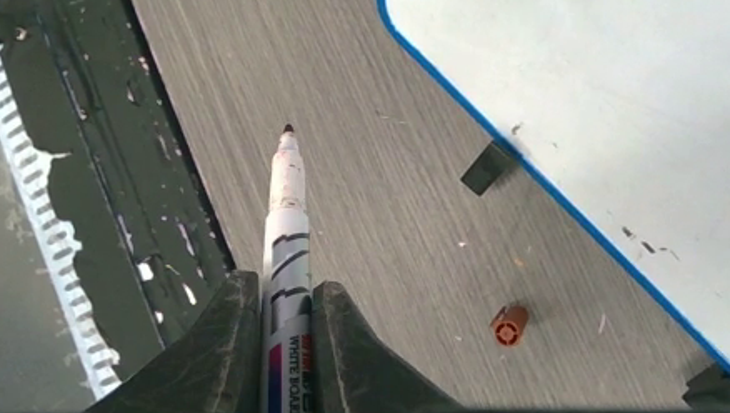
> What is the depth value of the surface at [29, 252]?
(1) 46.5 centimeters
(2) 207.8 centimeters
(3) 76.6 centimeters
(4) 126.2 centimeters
1
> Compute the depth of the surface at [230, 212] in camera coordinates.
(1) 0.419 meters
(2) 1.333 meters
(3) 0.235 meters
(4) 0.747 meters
1
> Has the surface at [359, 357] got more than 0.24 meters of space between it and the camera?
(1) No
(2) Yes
1
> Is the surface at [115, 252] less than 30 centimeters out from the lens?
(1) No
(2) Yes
1
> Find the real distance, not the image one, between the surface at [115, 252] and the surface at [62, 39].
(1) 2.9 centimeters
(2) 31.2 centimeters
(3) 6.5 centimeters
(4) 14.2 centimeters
4
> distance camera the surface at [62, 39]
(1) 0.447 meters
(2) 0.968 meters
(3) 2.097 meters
1
